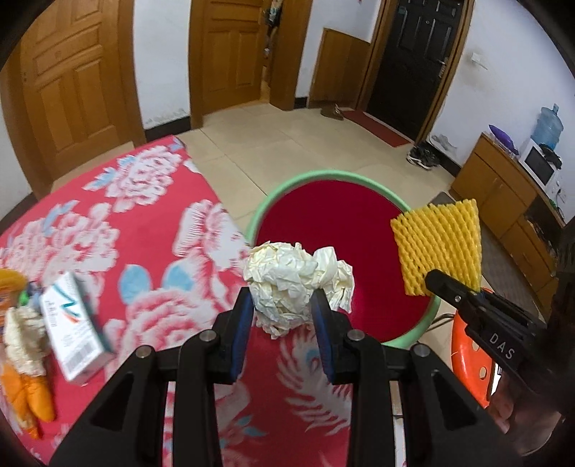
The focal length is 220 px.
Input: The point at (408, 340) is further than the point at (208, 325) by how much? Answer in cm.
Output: 2 centimeters.
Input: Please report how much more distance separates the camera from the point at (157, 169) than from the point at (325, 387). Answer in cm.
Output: 12 centimeters.
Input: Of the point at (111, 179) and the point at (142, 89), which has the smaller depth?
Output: The point at (111, 179).
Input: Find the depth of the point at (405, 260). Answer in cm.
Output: 18 centimeters.
